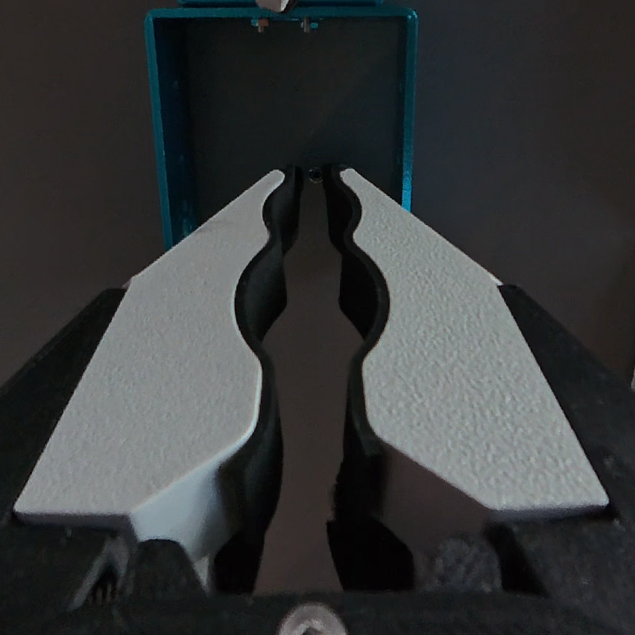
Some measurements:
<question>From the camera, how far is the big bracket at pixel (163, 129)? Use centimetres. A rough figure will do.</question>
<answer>I'd say 13 cm.</answer>
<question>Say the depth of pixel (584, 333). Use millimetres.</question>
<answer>167 mm from the camera.</answer>
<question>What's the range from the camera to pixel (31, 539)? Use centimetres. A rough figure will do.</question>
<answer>That's 7 cm.</answer>
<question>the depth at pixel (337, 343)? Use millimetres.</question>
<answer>Close to 172 mm.</answer>
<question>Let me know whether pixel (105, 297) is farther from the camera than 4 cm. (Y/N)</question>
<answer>Y.</answer>
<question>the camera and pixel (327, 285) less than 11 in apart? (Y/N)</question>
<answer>Y.</answer>
